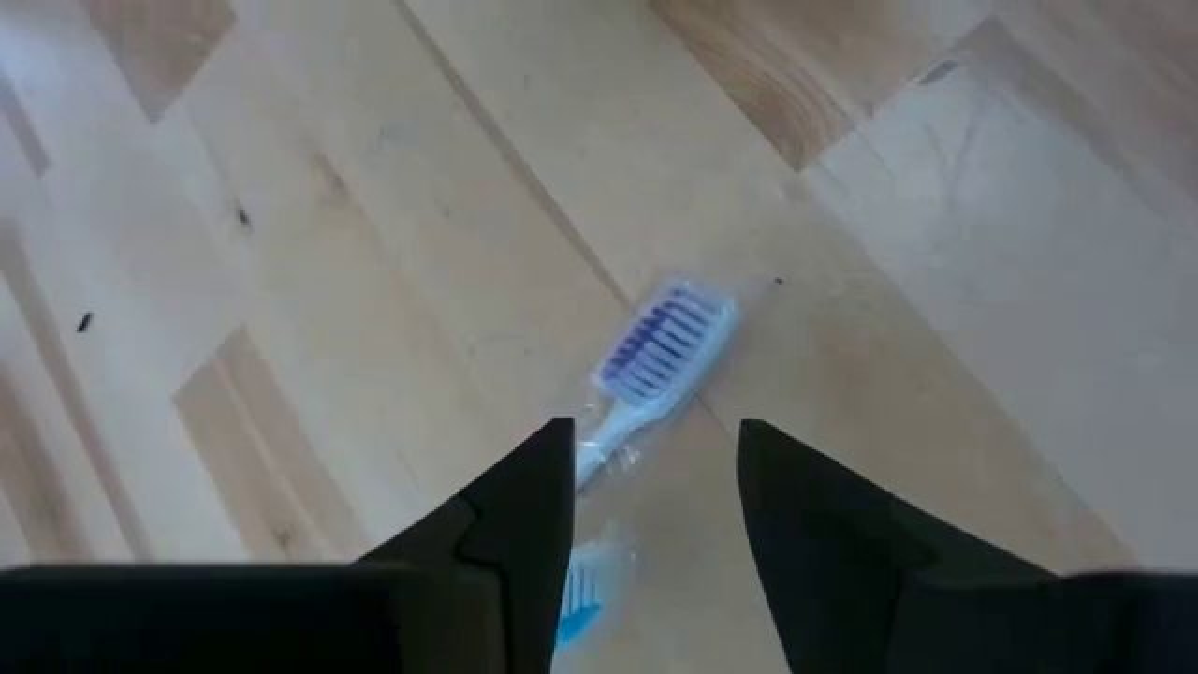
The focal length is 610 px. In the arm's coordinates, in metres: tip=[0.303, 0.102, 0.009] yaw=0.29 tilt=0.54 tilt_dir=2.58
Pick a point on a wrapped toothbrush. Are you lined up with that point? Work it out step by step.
Wrapped toothbrush: pixel (646, 362)
Spot straight below the gripper: (684, 429)
Error right in the picture ≈ -0.008 m
Error up in the picture ≈ 0.015 m
Picture right, in the arm's axes = (cos(yaw), sin(yaw)) = (cos(0.29), sin(0.29)) = (0.958, 0.286)
Picture up, in the arm's axes = (-sin(yaw), cos(yaw)) = (-0.286, 0.958)
Move = error right × picture right + error up × picture up = -0.008 × (0.958, 0.286) + 0.015 × (-0.286, 0.958) = (-0.012, 0.012) m
Target = tip + move = (0.303, 0.102) + (-0.012, 0.012) = (0.291, 0.114) m
Length of the move = √((-0.012)² + 0.012²) = 0.017 m
Lined up (within 0.02 m)? 0.017 < 0.02, so yes
